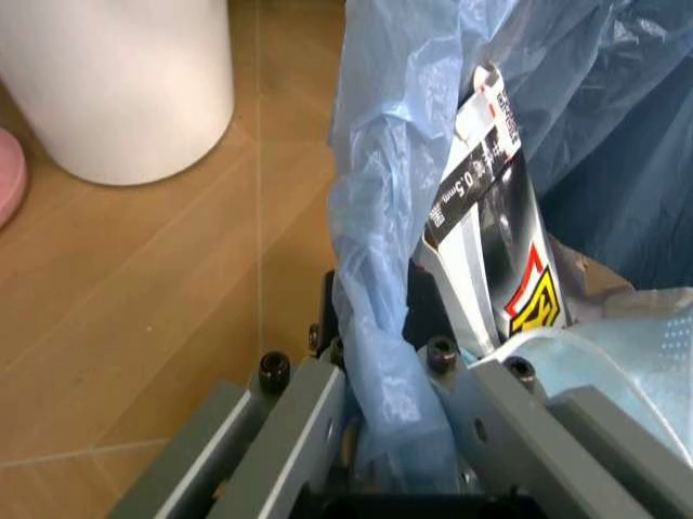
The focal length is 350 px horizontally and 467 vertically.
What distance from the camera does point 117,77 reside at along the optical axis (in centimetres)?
48.0

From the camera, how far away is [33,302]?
19.68 inches

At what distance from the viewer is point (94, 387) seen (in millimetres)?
463

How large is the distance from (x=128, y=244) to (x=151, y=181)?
0.314 ft

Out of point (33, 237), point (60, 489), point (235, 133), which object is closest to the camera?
point (60, 489)

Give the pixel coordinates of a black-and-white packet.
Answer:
(492, 216)

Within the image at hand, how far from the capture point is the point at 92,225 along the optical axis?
22.23 inches

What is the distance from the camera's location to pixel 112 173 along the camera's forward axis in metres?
0.58

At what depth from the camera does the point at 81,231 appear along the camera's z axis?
557 mm

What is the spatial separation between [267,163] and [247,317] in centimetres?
24.2

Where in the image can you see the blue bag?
(374,271)

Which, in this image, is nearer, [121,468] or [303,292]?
[121,468]

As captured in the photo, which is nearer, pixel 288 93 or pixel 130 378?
pixel 130 378

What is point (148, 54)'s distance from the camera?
481 millimetres

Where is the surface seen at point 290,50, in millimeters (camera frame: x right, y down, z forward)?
(-128, -372, 829)

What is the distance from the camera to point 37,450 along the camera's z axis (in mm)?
426

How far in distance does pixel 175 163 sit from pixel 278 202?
7.11 inches

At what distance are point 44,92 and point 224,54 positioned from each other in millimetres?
259

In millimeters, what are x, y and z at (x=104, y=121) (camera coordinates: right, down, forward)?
(-353, -154, 515)
